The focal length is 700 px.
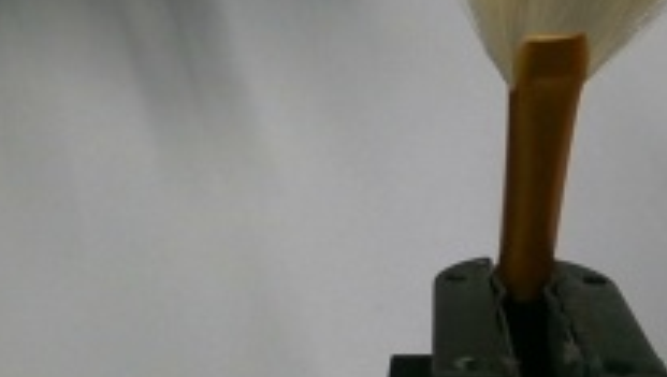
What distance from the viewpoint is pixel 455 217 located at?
26.7cm

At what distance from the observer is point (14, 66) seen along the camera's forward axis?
0.362 meters

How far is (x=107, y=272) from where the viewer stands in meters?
0.289

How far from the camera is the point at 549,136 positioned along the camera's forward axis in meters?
0.083

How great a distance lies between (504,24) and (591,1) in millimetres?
10

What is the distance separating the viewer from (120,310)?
0.278m

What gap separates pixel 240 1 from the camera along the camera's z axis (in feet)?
1.164

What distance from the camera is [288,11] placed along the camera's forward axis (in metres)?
0.345

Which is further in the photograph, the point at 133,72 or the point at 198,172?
the point at 133,72

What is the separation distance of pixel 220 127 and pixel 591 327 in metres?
0.251

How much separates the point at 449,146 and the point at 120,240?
0.450ft

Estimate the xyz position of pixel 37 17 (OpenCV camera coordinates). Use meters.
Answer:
(-0.141, -0.081, 0.377)

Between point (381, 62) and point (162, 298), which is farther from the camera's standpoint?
point (381, 62)

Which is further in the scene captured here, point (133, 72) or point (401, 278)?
point (133, 72)

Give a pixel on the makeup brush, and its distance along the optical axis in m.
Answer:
(552, 72), 0.080 m

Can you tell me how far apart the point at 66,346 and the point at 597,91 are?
232mm

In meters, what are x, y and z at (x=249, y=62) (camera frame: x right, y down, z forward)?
(-0.036, -0.056, 0.333)

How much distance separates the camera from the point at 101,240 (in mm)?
297
